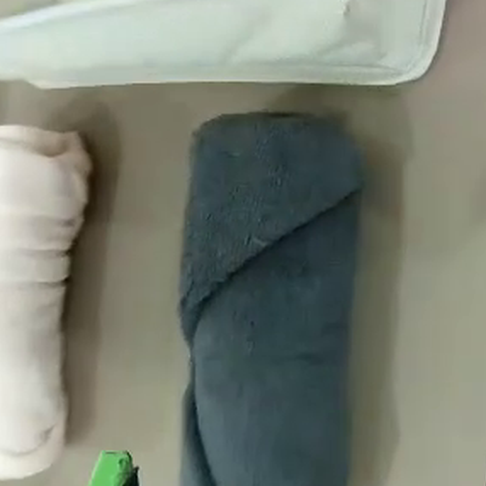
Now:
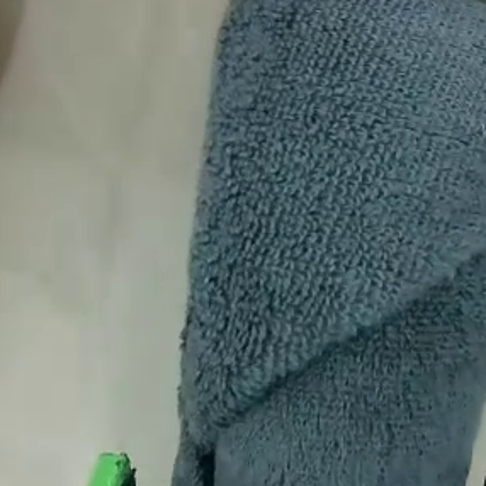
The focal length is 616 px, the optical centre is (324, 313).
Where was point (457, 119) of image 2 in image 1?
[264, 175]
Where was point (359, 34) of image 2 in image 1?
[222, 146]
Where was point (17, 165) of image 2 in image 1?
[125, 234]
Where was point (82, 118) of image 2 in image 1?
[155, 204]
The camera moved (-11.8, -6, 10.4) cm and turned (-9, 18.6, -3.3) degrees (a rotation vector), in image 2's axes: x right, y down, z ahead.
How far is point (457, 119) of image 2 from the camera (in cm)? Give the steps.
Same point in image 1: (264, 175)
Lens distortion: too large to triangulate
Depth: about 10.7 cm
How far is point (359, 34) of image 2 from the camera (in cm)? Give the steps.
Same point in image 1: (222, 146)
Lens distortion: too large to triangulate
Depth: about 10.4 cm
